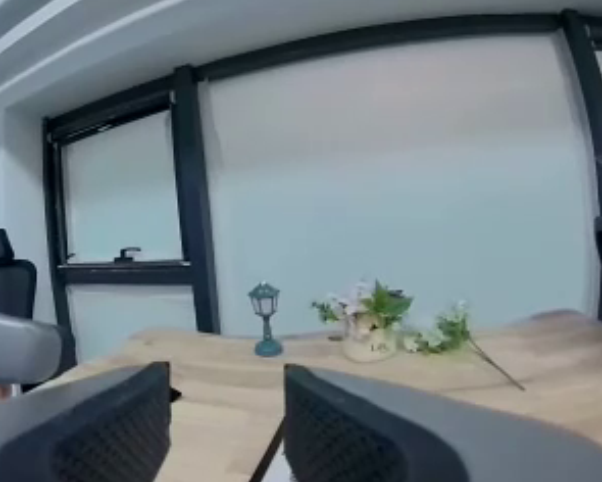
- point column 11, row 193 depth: 105.9 cm
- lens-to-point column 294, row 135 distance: 119.0 cm
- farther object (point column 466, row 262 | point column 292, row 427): point column 466, row 262
